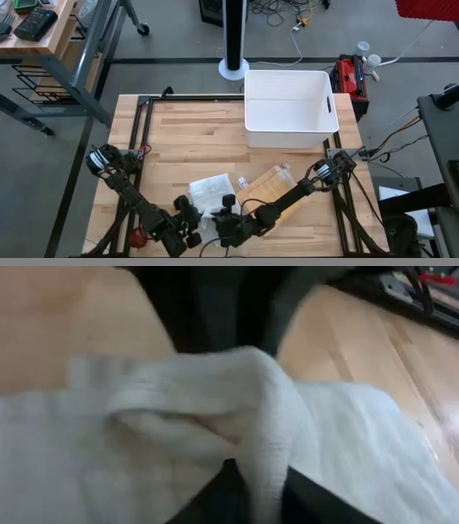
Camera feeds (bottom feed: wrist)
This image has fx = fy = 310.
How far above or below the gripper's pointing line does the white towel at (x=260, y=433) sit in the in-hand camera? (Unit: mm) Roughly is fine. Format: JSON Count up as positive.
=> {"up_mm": 21}
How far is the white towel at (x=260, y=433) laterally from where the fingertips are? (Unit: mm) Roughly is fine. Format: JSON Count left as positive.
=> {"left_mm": 4}
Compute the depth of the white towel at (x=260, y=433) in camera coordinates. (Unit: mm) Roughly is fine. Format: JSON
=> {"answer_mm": 90}
